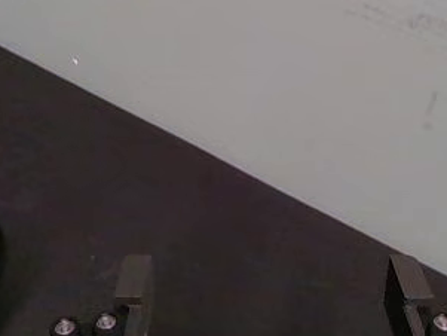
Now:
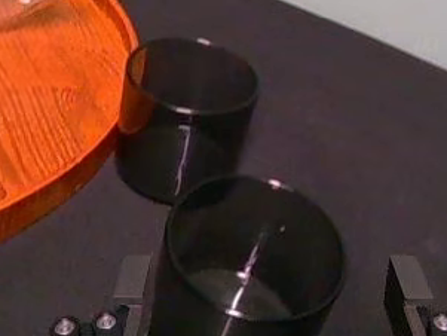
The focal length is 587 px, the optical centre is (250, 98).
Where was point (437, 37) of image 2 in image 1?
[278, 158]
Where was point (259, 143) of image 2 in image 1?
[31, 310]
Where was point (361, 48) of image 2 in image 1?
[193, 167]
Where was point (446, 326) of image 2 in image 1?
on the gripper
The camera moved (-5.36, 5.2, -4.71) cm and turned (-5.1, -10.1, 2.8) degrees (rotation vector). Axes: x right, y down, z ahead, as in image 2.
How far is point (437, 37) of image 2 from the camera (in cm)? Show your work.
In image 1: (278, 158)
Lens distortion: small
Without the rotation = (278, 158) rotated by (5.1, 10.1, -2.8) degrees = (385, 102)
Parallax in y = 102 - 37 = 65 px
Pixels from centre = 102 - 98 = 4 px
Depth = (focal length × move down - pixels from centre × move ahead) / parallax = (587 × 5.2 - 4 × (-4.71)) / 65 = (3052.4 - (-18.84)) / 65 = 3071.24 / 65 = 47.2 cm
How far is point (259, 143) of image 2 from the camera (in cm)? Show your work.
In image 1: (31, 310)
Lens distortion: small
Without the rotation = (31, 310) rotated by (5.1, 10.1, -2.8) degrees = (155, 252)
Parallax in y = 252 - 143 = 109 px
Pixels from centre = 252 - 98 = 154 px
Depth = (focal length × move down - pixels from centre × move ahead) / parallax = (587 × 5.2 - 154 × (-4.71)) / 109 = (3052.4 - (-725.34)) / 109 = 3777.74 / 109 = 34.7 cm
